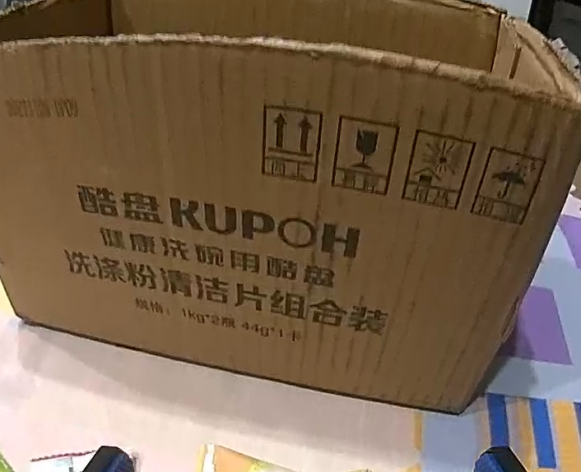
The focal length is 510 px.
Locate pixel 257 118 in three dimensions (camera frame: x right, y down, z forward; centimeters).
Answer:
(-1.0, -3.4, 14.4)

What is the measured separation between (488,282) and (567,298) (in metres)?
0.162

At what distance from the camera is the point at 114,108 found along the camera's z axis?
0.151 meters

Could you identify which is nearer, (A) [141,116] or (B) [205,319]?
(A) [141,116]

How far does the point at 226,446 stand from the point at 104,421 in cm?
5.7

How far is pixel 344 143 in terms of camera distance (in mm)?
143

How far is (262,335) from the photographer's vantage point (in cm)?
20.3

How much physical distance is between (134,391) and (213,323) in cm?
5.4

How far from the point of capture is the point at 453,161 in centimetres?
13.8

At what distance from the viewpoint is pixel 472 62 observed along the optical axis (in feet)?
0.824

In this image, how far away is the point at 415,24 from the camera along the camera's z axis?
0.812 ft

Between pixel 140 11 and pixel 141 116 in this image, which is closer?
pixel 141 116

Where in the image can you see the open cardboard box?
(263, 205)

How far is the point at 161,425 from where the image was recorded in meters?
0.204

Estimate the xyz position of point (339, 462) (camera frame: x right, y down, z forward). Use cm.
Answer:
(2.0, 9.3, 19.4)

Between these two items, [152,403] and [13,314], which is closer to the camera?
[152,403]

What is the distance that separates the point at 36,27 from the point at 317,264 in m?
0.182

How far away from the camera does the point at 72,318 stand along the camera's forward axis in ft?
0.746
